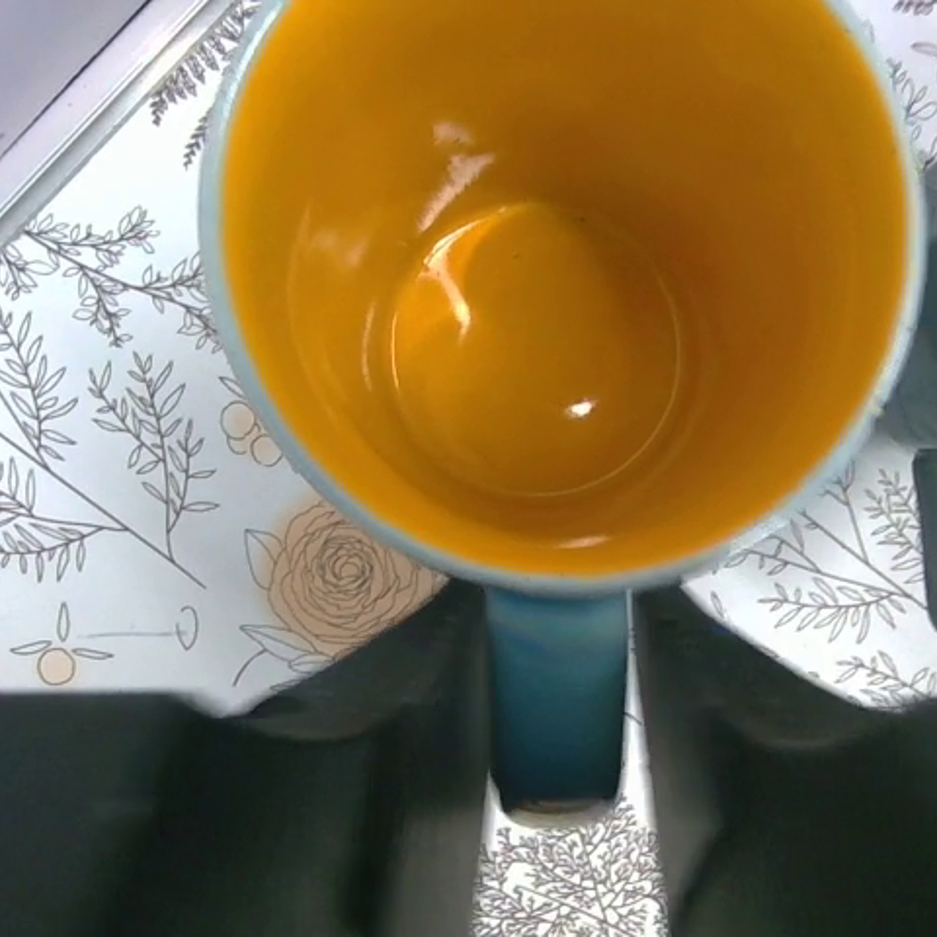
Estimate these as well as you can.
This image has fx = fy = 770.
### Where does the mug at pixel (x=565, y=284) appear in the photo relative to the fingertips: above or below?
In the photo, the mug at pixel (x=565, y=284) is above the fingertips.

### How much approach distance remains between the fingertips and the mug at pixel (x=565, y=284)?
45 millimetres in the pointing direction.

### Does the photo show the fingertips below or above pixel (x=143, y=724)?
The fingertips appear above pixel (x=143, y=724) in the photo.

